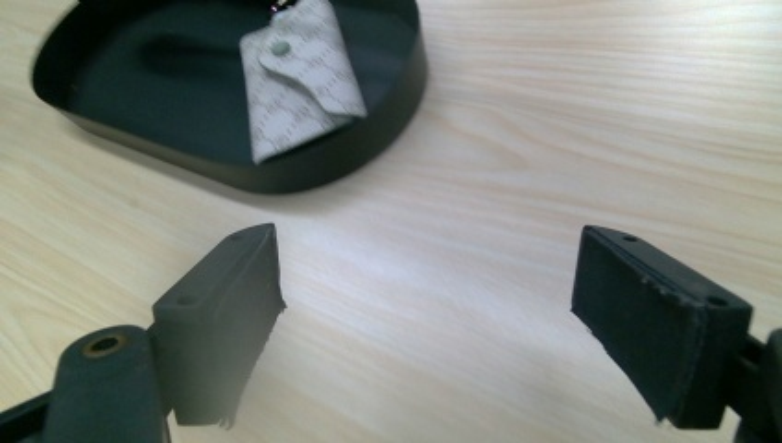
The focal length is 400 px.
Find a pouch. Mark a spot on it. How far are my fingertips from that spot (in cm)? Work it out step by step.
Where the fingertips would meet: pixel (422, 244), depth ≈ 11.2 cm
Pouch: pixel (301, 74), depth ≈ 21.4 cm
Ahead = object depth - fingertip depth = 21.4 - 11.2 = 10.2 cm
Right of the fingertips ≈ -5.6 cm
Down from the fingertips ≈ -8.5 cm
Distance = √(ahead² + right² + down²) = √(10.2² + (-5.6)² + (-8.5)²) = 14.4 cm
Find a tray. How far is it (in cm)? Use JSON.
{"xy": [406, 83], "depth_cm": 19.7}
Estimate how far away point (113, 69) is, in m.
0.307
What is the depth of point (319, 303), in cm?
17.9
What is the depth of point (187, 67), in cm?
28.3
